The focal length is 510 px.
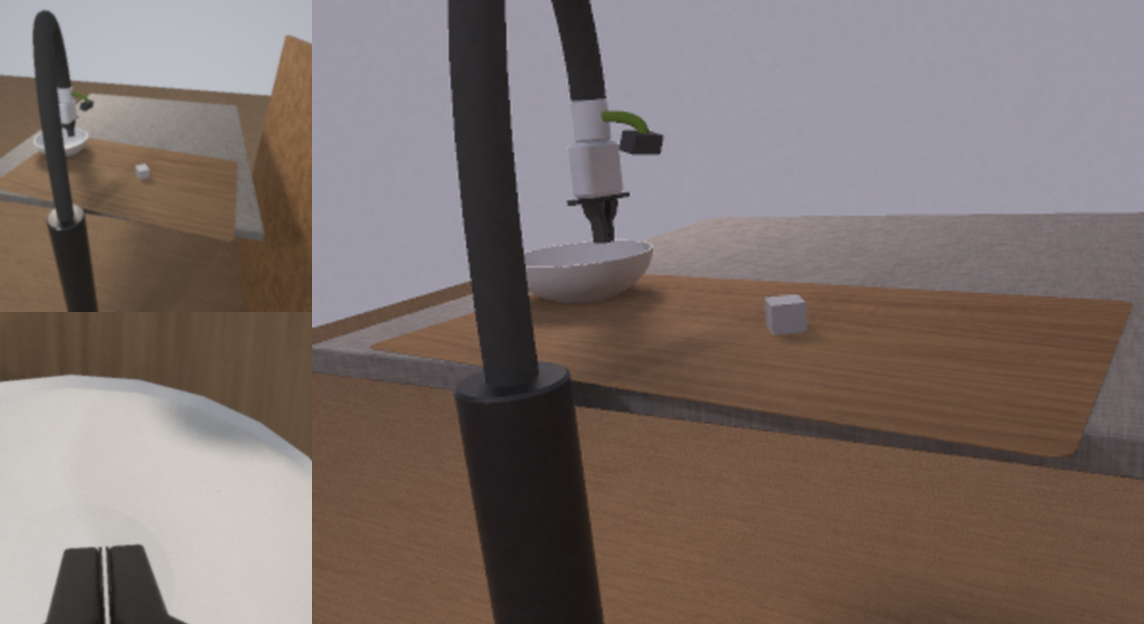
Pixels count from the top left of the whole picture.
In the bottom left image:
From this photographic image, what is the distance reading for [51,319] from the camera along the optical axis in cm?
16.2

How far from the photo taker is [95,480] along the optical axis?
0.177 metres

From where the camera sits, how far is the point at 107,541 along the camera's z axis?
18.7 centimetres

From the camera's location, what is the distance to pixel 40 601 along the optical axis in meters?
0.191

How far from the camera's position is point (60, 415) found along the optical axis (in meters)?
0.149

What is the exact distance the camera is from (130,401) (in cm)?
14.0
